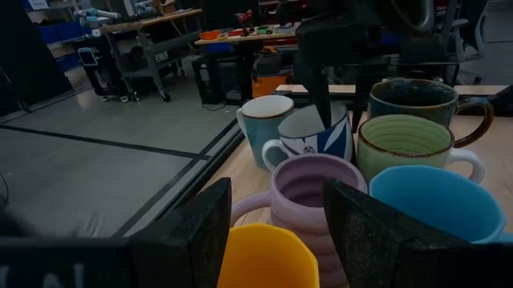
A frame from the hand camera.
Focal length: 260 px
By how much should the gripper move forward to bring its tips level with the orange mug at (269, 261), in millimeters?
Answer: It's 64 mm.
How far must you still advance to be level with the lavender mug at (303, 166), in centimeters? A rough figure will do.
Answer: 14 cm from the fingertips.
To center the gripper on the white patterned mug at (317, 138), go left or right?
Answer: Hmm, right.
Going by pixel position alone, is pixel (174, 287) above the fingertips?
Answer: No.
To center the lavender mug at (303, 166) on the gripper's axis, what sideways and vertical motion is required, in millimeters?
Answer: To line the gripper up with the lavender mug at (303, 166) in its own frame, it should move 34 mm right and 51 mm down.
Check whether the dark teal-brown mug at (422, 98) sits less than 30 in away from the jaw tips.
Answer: Yes
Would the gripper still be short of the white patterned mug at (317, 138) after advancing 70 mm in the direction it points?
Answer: Yes
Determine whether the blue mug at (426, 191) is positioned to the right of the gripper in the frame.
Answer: Yes
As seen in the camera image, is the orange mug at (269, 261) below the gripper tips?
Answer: Yes.
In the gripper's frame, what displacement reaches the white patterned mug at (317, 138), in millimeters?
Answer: It's 52 mm right, 30 mm down and 163 mm forward in the gripper's frame.
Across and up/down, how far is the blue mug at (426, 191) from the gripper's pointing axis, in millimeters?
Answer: Aligning the claw with the blue mug at (426, 191) in the end effector's frame takes 139 mm right and 60 mm down.
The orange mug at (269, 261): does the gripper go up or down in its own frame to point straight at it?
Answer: In the tool frame, the vertical direction toward the orange mug at (269, 261) is down.
